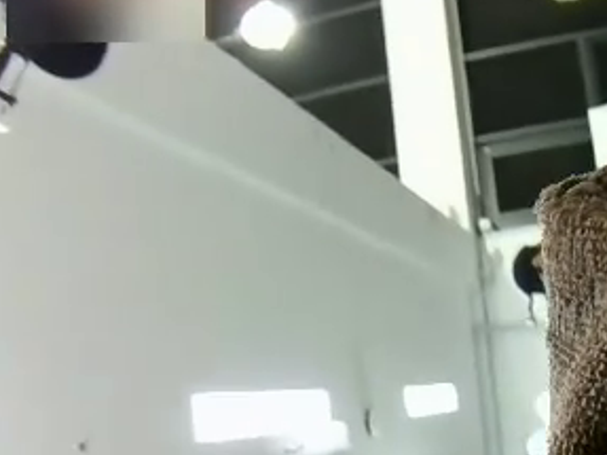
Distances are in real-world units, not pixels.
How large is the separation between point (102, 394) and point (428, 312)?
319.7 cm

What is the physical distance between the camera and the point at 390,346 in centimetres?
441.3

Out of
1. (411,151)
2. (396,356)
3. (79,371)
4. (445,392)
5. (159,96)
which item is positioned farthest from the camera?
(411,151)

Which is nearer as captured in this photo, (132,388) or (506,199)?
(132,388)

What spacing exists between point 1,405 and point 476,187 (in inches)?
207.88

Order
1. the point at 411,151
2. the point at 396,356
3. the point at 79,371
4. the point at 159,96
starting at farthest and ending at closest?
the point at 411,151 → the point at 396,356 → the point at 159,96 → the point at 79,371

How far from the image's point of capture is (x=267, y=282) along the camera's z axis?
333.3 centimetres

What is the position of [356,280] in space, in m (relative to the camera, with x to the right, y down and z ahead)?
(0.282, 0.284, 4.169)

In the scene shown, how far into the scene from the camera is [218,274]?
2994 millimetres

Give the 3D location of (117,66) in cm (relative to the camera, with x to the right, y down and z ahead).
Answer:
(-65.4, -55.6, 260.3)

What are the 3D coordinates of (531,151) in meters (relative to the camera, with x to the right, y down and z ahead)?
(1.966, -0.686, 6.500)

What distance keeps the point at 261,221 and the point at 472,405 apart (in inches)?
117.70

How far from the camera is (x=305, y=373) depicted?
3.436 metres

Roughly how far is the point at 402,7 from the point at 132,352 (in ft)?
16.961

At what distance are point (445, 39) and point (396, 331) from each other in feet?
10.277

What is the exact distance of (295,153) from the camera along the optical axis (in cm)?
381.4

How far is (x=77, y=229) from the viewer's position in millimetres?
2302

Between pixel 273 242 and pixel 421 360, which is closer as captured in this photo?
pixel 273 242

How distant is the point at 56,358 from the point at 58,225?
390 mm

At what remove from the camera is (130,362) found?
7.920 ft

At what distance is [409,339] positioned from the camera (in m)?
4.722

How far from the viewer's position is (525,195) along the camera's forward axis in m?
6.501

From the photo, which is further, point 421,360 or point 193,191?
point 421,360
